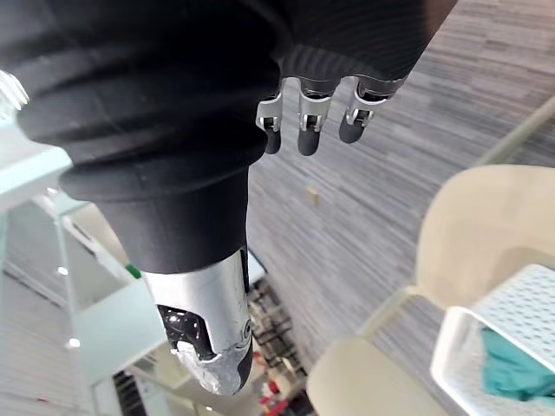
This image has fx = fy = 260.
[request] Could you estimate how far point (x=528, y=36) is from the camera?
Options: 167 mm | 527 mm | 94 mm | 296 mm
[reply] 527 mm
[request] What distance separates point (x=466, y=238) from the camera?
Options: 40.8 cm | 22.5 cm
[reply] 40.8 cm
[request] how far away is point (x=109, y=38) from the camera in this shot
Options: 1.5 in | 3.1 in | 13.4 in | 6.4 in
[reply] 1.5 in
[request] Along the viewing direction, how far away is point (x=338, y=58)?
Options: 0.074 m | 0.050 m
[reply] 0.074 m
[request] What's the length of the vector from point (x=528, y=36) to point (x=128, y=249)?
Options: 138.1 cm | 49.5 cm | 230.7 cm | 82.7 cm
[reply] 82.7 cm
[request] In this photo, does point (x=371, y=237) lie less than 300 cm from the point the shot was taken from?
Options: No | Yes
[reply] Yes
